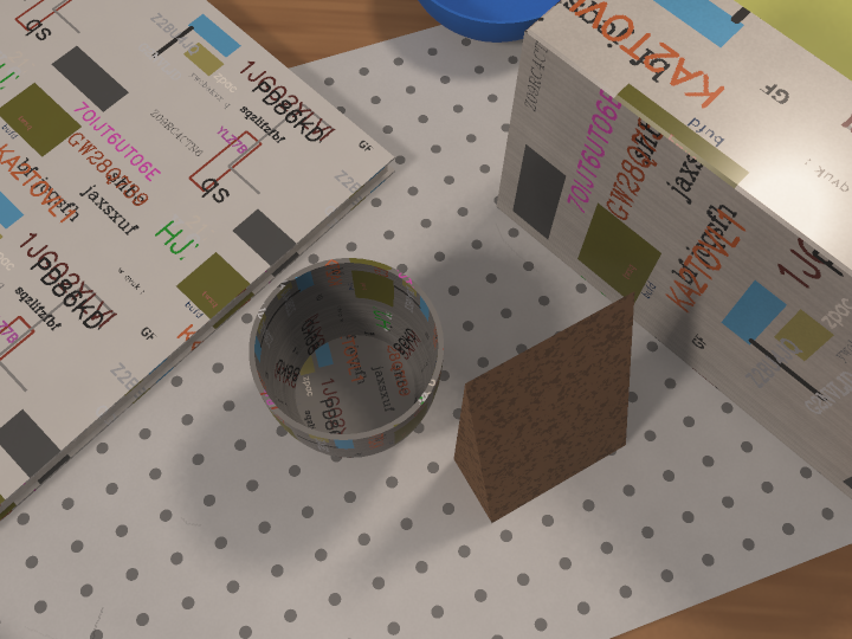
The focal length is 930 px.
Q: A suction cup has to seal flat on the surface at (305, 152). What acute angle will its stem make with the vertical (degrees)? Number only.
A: 0
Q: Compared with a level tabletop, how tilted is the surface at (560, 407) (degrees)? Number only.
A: 73
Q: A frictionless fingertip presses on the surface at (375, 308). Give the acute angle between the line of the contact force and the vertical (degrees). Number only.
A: 78
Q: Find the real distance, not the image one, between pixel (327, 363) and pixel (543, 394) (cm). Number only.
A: 8
